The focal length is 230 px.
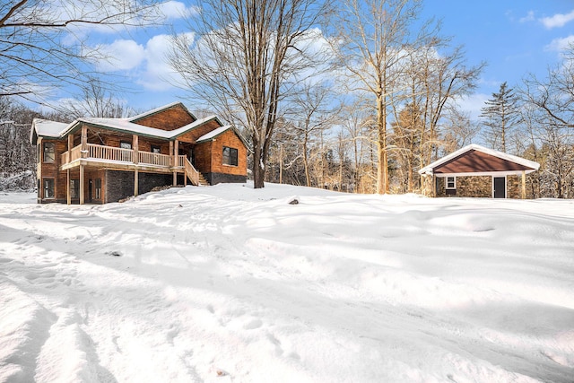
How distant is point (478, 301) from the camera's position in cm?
246

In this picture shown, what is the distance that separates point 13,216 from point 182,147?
1216 centimetres

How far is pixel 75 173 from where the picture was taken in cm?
1750

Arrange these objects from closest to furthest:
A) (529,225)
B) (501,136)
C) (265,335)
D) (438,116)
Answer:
(265,335), (529,225), (438,116), (501,136)

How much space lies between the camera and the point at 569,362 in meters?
1.77

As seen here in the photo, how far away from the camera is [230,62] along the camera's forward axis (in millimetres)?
13109

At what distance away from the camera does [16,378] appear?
128 cm

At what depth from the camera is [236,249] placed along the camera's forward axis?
4.45m

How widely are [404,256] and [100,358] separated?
11.7ft

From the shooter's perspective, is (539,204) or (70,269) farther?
(539,204)

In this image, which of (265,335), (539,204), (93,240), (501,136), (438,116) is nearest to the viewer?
(265,335)

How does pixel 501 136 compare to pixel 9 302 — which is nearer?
pixel 9 302

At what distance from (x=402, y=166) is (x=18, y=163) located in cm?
4673

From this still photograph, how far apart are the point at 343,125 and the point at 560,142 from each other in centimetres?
1848

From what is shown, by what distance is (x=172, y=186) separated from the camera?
53.0 feet

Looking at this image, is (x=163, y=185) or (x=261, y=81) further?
(x=163, y=185)

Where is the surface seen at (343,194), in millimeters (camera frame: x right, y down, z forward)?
(3530, 167, 14531)

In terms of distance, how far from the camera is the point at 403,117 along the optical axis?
2280 centimetres

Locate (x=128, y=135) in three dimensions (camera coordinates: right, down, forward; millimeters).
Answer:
(-11047, -3881, 16359)

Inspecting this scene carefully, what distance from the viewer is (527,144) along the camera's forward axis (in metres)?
24.2

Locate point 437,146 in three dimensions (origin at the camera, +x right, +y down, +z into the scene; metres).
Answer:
(14.78, -4.41, 23.06)

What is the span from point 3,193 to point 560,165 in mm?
52380

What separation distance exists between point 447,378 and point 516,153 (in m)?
34.9
